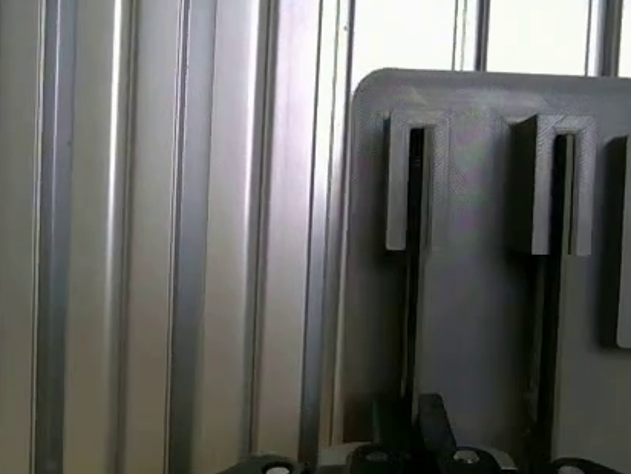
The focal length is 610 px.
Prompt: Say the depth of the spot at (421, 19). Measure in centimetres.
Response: 17.4 centimetres, roughly.

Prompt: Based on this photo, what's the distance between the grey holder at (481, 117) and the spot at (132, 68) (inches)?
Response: About 4.0 inches.

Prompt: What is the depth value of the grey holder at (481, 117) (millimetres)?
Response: 166 millimetres or so.

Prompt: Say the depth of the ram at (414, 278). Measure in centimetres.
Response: It's about 16.2 centimetres away.

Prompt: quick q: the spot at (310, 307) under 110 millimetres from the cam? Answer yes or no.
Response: no

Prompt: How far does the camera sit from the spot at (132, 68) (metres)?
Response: Looks like 0.180 metres.

